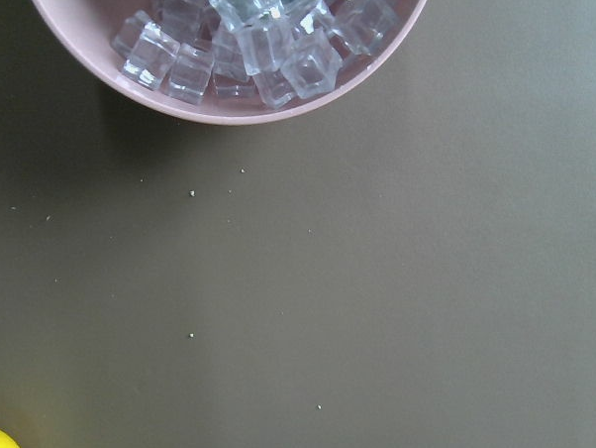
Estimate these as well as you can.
What is the distance between the camera and the surface at (177,286)?

319 millimeters

Under 160 millimeters from the camera, the surface at (313,179)? Reply YES or NO.

NO

At what distance from the camera does the surface at (540,242) appear?

330 millimeters

